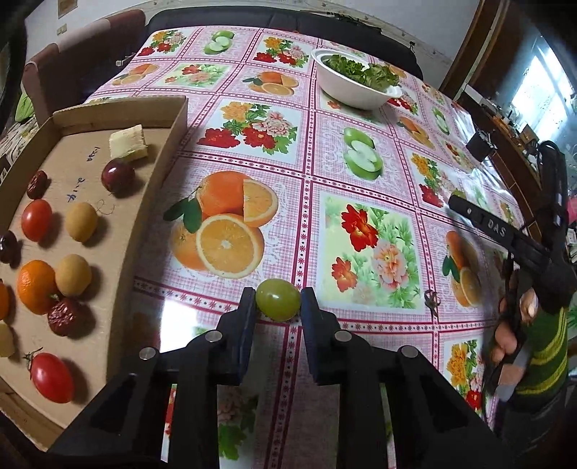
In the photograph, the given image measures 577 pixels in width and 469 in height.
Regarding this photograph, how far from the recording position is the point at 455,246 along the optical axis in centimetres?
18.5

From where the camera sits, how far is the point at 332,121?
24.1 cm

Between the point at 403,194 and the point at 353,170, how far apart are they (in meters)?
0.060

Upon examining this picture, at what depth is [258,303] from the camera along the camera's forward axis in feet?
0.395

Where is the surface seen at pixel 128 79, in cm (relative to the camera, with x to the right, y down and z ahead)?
(-24.9, -26.2, 23.6)

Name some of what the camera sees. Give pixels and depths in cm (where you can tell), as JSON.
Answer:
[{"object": "pale banana chunk", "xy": [129, 141], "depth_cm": 14.2}, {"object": "cardboard tray", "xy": [129, 231]}, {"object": "green grape", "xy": [278, 305], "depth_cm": 11.4}, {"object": "dark plum", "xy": [118, 176], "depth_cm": 13.0}]

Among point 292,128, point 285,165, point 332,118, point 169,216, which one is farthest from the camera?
point 332,118

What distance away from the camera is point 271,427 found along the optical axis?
0.305ft

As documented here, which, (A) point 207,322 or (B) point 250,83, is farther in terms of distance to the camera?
(B) point 250,83

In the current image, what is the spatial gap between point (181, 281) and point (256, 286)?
0.157 ft

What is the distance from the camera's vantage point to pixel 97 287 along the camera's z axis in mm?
107

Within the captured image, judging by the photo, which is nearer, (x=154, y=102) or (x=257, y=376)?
(x=257, y=376)

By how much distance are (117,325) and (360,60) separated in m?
0.459

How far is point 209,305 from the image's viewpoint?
0.124 metres

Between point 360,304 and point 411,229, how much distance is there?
97 mm

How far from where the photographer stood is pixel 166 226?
14.3cm

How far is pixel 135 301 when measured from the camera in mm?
114

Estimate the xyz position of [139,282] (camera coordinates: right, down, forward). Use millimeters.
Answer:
(-89, 29, 121)
